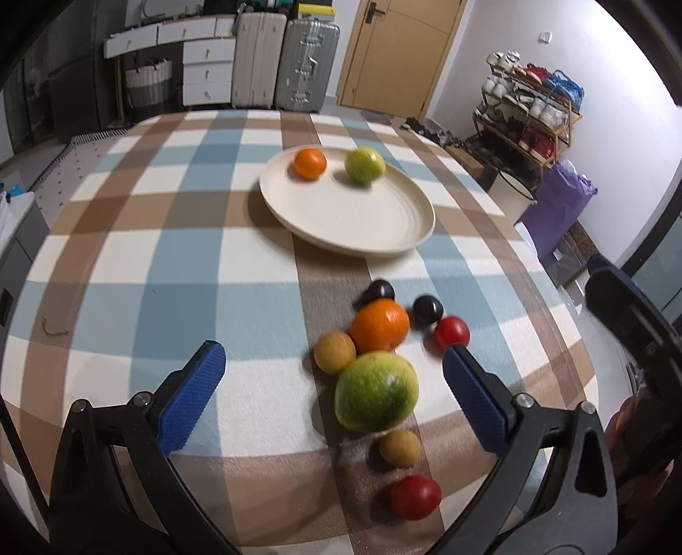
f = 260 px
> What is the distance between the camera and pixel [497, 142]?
137.7 centimetres
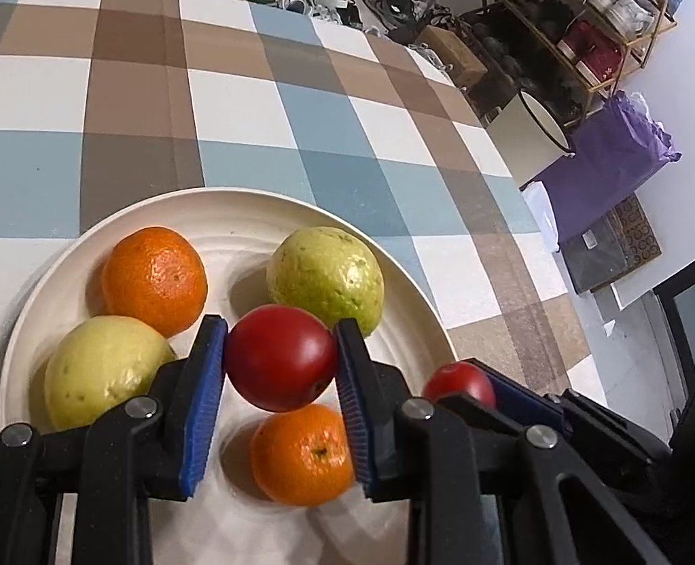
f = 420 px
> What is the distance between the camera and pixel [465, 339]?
25.8 centimetres
